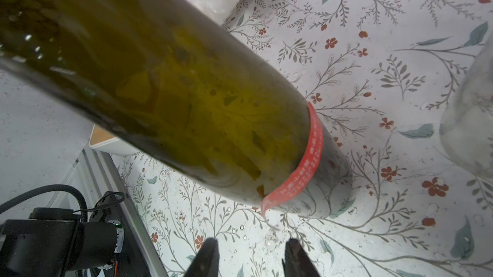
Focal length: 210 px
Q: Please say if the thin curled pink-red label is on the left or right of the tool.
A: right
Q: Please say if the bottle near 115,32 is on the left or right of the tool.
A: left
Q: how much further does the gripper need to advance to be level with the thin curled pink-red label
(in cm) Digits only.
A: 2.9
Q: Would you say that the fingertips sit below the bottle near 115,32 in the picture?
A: yes
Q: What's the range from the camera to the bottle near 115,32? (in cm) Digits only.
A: 6.0
